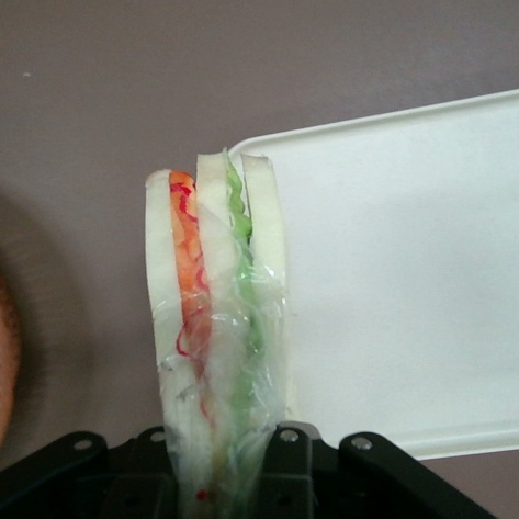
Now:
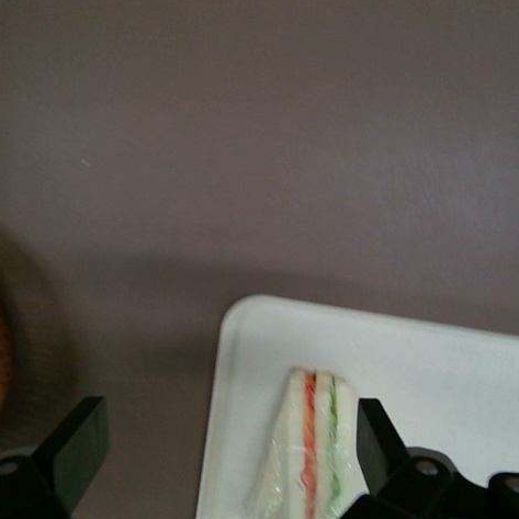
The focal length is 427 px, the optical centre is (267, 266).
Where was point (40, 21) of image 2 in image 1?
out of view
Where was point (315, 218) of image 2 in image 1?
[276, 49]
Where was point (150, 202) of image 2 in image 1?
[105, 92]
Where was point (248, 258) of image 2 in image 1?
[222, 114]
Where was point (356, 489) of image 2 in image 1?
[410, 319]
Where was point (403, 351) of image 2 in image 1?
[411, 154]
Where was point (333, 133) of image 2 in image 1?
out of view
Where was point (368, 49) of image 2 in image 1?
out of view
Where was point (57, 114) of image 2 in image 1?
out of view
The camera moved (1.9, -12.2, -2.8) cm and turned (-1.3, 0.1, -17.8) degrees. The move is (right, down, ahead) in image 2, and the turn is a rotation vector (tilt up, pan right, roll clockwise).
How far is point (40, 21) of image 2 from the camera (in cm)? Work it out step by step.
In image 1: out of view, so can't triangulate
Depth ≈ 35.1 cm
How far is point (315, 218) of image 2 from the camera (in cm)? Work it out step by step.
In image 1: (276, 49)
Lens distortion: small
Without the rotation = (276, 49) rotated by (1.3, -0.1, 17.8) degrees = (344, 50)
Disparity in y = 50 - 218 = -168 px
Pixels from centre = 50 - 266 = -216 px
Depth = (focal length × move down - pixels from centre × move ahead) / disparity = (427 × (-12.2) - (-216) × (-2.8)) / (-168) = (-5209.4 - 604.8) / (-168) = -5814.2 / (-168) = 34.6 cm
